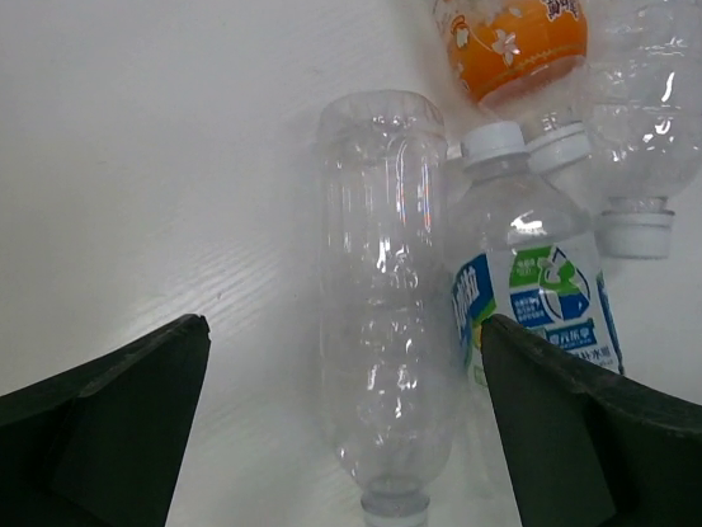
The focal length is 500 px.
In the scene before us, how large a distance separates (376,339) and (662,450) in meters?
0.16

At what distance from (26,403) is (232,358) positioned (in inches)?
7.14

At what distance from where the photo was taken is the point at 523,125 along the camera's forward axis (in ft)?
0.79

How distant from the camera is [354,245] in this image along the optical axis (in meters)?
0.23

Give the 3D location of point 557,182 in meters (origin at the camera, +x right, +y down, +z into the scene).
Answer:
(0.105, -0.041, 0.250)

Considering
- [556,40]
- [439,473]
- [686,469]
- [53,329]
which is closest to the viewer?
[686,469]

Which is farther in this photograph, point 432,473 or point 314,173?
point 314,173

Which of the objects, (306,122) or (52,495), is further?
(306,122)

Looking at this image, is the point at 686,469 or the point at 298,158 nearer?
the point at 686,469

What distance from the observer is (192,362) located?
0.14 meters

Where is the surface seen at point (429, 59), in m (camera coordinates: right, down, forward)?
(0.044, -0.113, 0.274)

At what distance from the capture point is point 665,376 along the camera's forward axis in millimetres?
272

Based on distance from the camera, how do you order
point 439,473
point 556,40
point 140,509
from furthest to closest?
point 439,473 > point 556,40 > point 140,509

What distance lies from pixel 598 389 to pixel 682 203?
0.24 m

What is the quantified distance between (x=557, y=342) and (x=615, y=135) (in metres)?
0.11

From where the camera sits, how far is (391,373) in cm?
22.2

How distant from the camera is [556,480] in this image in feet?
0.31

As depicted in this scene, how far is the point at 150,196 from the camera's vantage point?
0.27 m

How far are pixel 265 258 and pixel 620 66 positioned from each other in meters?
0.20

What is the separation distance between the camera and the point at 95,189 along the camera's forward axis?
0.26m

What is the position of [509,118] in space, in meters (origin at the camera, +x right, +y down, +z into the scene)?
(0.079, -0.072, 0.244)

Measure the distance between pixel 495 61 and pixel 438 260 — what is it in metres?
0.09

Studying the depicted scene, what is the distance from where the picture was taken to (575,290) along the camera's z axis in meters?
0.21
